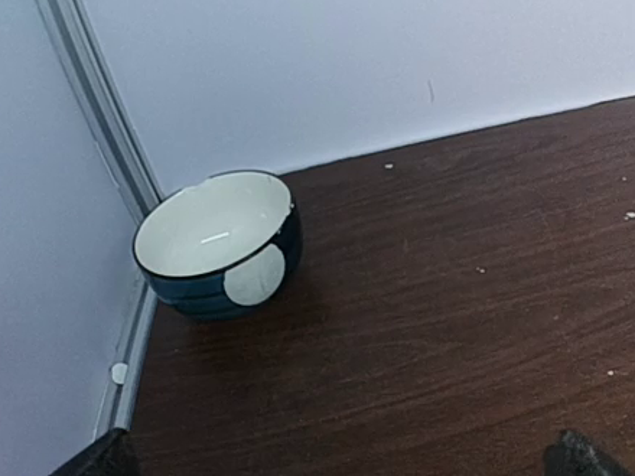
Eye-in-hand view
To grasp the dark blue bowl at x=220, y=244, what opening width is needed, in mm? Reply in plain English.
The dark blue bowl at x=220, y=244 is roughly 101 mm across.
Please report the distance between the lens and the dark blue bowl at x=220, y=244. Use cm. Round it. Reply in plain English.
The camera sees the dark blue bowl at x=220, y=244 at a depth of 34 cm.
